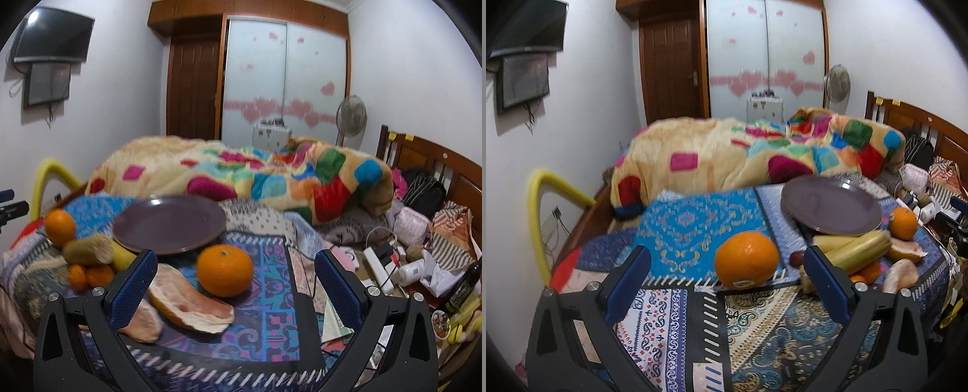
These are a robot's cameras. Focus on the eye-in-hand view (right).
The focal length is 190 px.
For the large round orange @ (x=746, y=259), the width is 7 cm.
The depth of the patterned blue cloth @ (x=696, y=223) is 29 cm.
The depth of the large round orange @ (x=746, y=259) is 16 cm.
